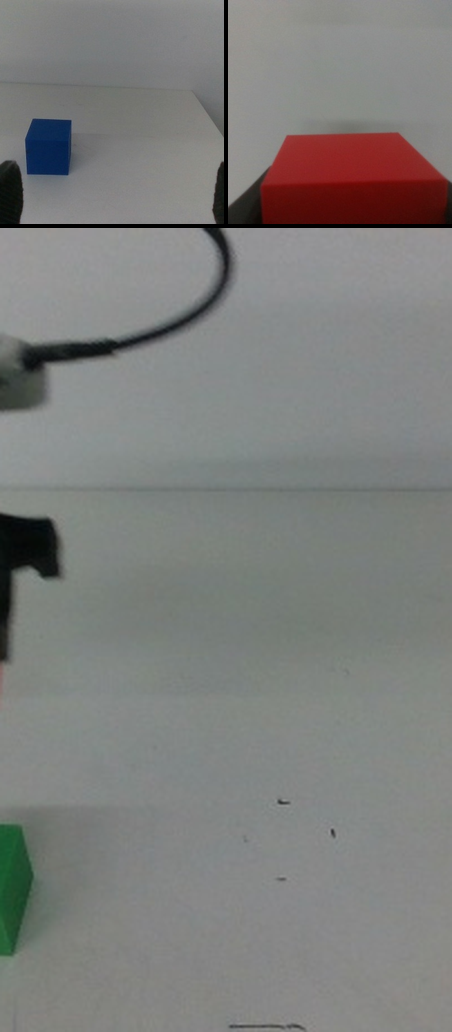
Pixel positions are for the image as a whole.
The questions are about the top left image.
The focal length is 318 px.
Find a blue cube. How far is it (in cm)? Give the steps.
Pixel: (49, 147)
Edge pixels: (48, 119), (48, 174)
Size in pixels = 174 - 119 = 55 px
True size ~ 6.9 cm
Depth = focal length * true size / size in pixels = 318 * 6.9 / 55 = 39.9 cm
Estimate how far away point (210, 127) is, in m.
0.526
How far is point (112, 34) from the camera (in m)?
0.621
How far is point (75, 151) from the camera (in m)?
0.442
